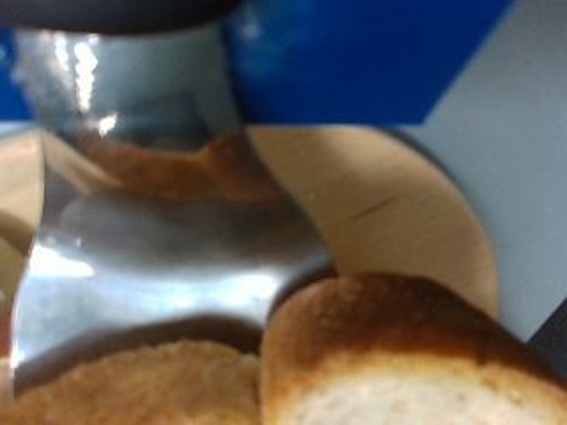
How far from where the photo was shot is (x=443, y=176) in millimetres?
108

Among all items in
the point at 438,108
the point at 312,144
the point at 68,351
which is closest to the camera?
the point at 68,351

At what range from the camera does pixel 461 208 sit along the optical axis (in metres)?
0.110

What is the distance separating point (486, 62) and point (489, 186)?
0.029m

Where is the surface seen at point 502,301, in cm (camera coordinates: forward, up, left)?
(14.4, -2.4, -5.5)

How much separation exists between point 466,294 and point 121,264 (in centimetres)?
7.5

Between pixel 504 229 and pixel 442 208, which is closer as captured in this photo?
pixel 442 208

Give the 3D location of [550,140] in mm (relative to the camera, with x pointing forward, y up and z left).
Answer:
(130, 16, -61)

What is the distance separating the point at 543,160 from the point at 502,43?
31 millimetres

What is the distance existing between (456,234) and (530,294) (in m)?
0.047

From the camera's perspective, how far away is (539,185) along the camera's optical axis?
0.133m

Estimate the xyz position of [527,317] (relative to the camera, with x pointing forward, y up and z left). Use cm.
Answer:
(14.7, -2.9, -6.3)

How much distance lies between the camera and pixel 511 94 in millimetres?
124

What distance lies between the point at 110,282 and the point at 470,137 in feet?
0.286

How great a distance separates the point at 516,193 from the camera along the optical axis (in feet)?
0.436

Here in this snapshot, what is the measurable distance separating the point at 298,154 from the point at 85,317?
46 mm

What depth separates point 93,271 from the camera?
2.96 inches

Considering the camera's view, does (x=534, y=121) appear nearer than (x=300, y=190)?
No

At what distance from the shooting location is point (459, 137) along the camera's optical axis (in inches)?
4.91

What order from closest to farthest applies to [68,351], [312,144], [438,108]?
[68,351] → [312,144] → [438,108]

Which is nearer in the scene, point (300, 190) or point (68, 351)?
point (68, 351)

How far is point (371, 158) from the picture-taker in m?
0.102

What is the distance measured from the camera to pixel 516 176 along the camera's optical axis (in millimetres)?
131
